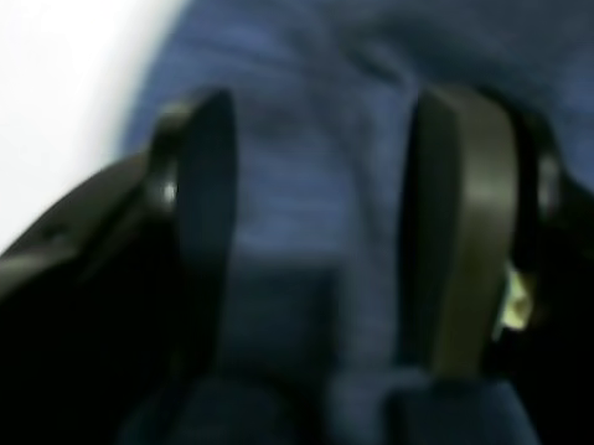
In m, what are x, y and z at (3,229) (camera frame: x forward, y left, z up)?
(0.162, 0.067, -0.001)

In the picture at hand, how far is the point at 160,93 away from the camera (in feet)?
0.524

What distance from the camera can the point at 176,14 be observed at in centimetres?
15.9

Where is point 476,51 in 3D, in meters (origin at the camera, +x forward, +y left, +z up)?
(0.158, -0.044, 0.041)

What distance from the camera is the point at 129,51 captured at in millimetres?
160

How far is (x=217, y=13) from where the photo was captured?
154mm

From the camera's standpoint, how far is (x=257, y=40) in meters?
0.151

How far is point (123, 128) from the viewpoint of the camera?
6.39 inches

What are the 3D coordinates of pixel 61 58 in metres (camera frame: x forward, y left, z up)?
(0.159, 0.054, 0.038)

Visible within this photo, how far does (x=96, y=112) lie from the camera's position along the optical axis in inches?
6.35

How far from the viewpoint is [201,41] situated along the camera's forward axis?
0.510ft

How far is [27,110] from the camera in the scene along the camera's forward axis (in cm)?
16.0
